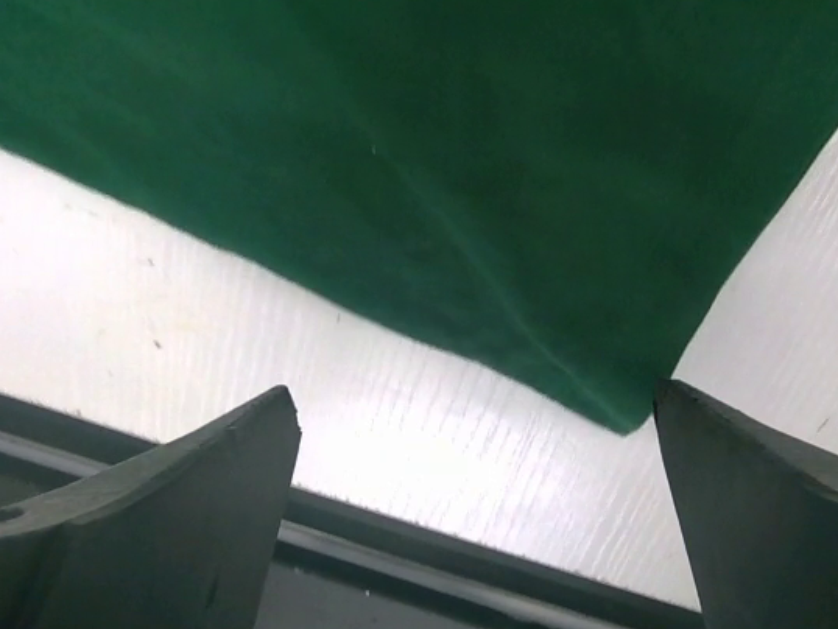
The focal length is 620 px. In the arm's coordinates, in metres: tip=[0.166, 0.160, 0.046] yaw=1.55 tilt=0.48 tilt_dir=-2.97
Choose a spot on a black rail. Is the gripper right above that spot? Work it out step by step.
Black rail: at (449, 593)
Spot straight below the gripper: (497, 317)
Gap right in the picture: about -0.019 m
Gap up in the picture: about -0.116 m
Picture right, in the arm's axes = (cos(yaw), sin(yaw)) = (cos(1.55), sin(1.55)) = (0.021, 1.000)
Picture up, in the arm's axes = (-sin(yaw), cos(yaw)) = (-1.000, 0.021)
Move = gap right * picture right + gap up * picture up = -0.019 * (0.021, 1.000) + (-0.116) * (-1.000, 0.021) = (0.116, -0.021) m
New position = tip + move = (0.166, 0.160) + (0.116, -0.021) = (0.282, 0.139) m
Length of the move = sqrt(0.116^2 + (-0.021)^2) = 0.118 m
Lined up (within 0.02 m)? 0.118 >= 0.02, so no
